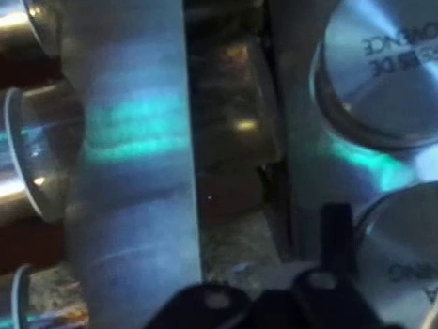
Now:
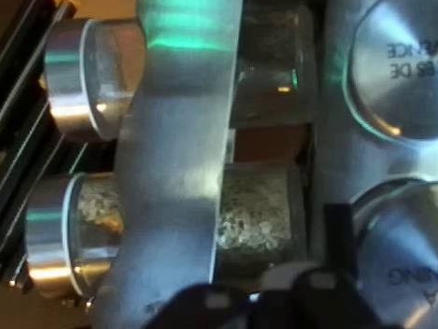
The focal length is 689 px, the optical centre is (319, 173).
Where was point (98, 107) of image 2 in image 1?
moved
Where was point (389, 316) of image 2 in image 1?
moved
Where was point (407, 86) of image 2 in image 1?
moved
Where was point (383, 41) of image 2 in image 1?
moved
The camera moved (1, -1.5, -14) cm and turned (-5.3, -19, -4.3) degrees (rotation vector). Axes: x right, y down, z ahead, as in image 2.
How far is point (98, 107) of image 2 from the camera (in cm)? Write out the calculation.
In image 1: it moved, so can't triangulate
Depth by eye ≈ 20.3 cm
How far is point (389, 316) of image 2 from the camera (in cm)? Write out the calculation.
In image 1: it moved, so can't triangulate
Depth by eye ≈ 15.3 cm
